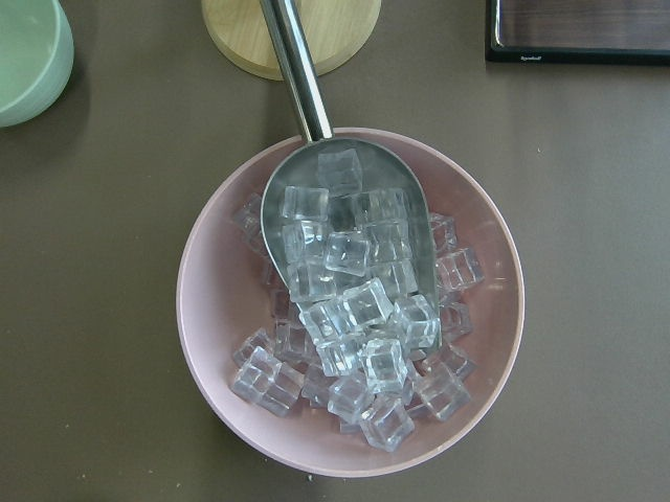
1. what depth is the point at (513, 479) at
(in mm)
347 mm
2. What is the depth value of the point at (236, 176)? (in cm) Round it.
29 cm
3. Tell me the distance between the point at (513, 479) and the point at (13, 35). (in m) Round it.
0.53 m
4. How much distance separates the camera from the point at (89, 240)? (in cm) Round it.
39 cm
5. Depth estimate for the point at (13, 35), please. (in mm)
407 mm
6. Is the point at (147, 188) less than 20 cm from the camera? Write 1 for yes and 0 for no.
0
